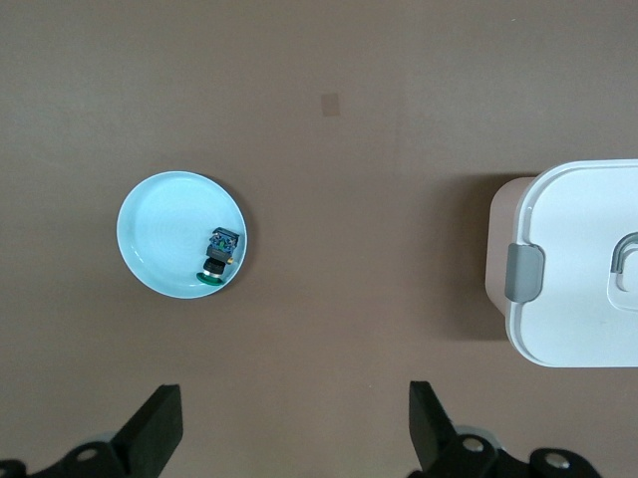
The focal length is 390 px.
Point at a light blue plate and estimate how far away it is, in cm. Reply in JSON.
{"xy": [169, 216], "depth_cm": 55.6}
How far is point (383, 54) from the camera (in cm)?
51.5
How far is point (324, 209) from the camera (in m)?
0.558
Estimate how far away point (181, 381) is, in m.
0.614
